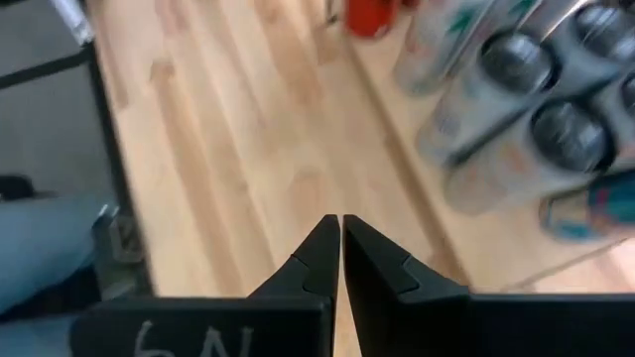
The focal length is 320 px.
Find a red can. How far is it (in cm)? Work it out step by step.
Location: (371, 14)
Edges: (345, 18), (395, 18)
Size in the image = 395 - 345 = 50 px
True size ≈ 5.7 cm
Depth = focal length * true size / size in the image = 320 * 5.7 / 50 = 36.5 cm
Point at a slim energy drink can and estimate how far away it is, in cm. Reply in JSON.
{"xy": [552, 152], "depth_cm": 19.9}
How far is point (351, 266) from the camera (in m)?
0.091
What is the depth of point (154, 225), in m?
0.396
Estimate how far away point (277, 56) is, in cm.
45.0
